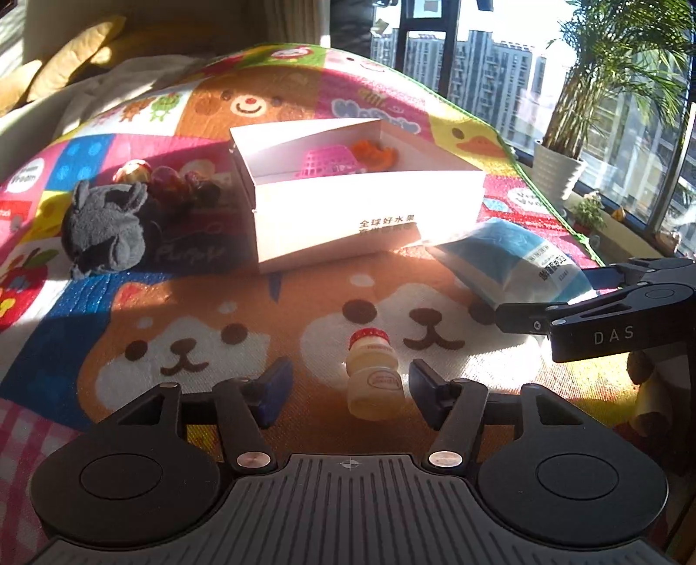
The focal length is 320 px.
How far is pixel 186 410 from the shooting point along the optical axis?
0.280 ft

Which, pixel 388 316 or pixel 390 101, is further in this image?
pixel 390 101

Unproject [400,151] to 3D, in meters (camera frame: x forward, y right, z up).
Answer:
(0.363, 0.062, 0.163)

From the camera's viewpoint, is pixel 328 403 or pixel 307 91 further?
pixel 307 91

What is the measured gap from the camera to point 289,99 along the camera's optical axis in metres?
0.419

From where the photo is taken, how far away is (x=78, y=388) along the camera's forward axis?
0.135m

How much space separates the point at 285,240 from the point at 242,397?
0.146 m

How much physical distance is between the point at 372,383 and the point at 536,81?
2694 mm

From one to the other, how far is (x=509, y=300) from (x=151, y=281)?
25.6cm

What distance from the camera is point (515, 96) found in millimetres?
1996

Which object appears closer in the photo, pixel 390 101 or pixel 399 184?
pixel 399 184

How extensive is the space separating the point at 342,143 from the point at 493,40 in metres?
2.591

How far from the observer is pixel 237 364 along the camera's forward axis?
169 mm

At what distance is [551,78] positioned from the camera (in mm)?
1673

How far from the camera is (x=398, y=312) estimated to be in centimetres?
21.2

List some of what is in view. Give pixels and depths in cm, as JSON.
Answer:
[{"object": "play mat", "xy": [195, 313], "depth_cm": 19.5}, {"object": "grey plush toy", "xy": [104, 228], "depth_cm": 17.9}, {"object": "orange toy", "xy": [373, 152], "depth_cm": 38.7}, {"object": "small yogurt-drink bottle", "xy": [373, 378], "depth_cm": 12.3}, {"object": "pink toy basket", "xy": [329, 161], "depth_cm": 32.9}]

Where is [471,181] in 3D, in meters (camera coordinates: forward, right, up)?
(0.253, 0.104, 0.090)

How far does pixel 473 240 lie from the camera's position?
21.5 centimetres
